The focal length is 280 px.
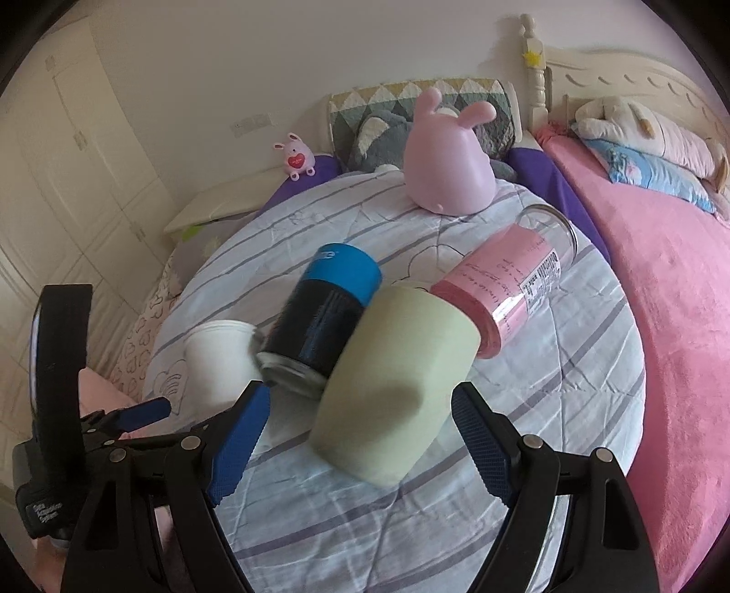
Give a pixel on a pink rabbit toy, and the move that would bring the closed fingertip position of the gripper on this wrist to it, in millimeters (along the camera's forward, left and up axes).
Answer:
(447,164), offset (134, -94, 195)

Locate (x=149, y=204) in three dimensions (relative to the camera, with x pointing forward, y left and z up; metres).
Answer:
(1.445, 1.459, 0.754)

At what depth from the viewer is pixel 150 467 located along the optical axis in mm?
61

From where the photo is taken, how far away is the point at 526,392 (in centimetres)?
16.6

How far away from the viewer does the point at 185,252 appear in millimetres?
1093

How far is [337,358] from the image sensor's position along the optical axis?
0.184 metres

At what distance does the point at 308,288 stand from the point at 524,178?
700mm

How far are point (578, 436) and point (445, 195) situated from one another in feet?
0.884

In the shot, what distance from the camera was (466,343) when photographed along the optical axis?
15.1 centimetres

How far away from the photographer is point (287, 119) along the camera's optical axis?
1.067 metres

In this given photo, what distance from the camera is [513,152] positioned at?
68.4 centimetres

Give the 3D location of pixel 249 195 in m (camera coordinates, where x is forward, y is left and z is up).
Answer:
(1.174, 0.518, 0.549)

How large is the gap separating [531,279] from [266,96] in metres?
1.390

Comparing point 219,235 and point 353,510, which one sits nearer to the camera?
point 353,510

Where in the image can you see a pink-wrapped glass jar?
(507,283)

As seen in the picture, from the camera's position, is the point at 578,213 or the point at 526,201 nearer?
the point at 526,201

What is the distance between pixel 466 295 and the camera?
0.532 ft

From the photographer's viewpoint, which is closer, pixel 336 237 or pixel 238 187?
pixel 336 237

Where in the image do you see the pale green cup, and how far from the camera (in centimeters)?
(397, 383), 13.9 centimeters

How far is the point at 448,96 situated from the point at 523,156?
335 millimetres
